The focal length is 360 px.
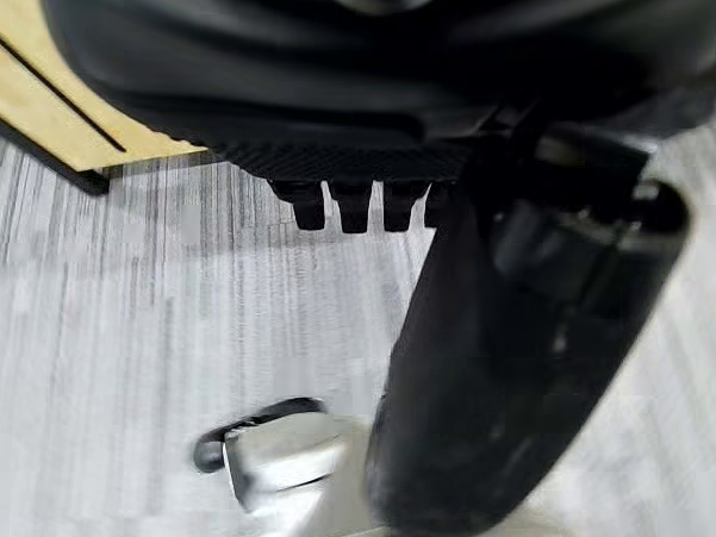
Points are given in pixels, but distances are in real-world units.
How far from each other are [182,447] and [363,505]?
0.550 meters

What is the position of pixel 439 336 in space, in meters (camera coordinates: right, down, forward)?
(0.014, 0.012, 0.064)

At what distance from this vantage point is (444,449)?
0.225ft

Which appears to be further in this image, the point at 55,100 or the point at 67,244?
the point at 67,244

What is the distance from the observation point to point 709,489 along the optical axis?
50.2 centimetres

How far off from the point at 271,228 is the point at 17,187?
59.4 cm

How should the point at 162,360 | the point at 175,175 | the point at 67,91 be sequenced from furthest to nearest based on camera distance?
1. the point at 175,175
2. the point at 162,360
3. the point at 67,91

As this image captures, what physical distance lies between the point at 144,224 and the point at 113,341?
23.4 centimetres

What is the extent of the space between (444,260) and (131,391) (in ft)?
2.426

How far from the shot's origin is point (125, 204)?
77.2cm

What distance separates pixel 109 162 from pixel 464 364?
32.46 inches

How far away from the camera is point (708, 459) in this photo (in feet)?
1.690

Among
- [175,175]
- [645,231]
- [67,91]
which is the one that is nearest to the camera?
[645,231]

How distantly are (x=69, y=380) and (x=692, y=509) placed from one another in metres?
1.022

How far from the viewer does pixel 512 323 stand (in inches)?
2.11

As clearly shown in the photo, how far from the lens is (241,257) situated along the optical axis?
2.300ft

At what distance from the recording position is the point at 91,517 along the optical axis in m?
0.581

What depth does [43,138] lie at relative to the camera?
24.58 inches

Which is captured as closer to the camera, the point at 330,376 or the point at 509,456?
the point at 509,456

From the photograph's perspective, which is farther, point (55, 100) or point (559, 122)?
point (55, 100)

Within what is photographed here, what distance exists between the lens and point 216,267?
0.700m

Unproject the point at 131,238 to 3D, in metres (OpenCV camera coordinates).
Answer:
(-0.450, -0.059, 0.743)

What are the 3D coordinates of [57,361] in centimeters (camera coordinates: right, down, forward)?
(-54.4, 16.9, 67.5)
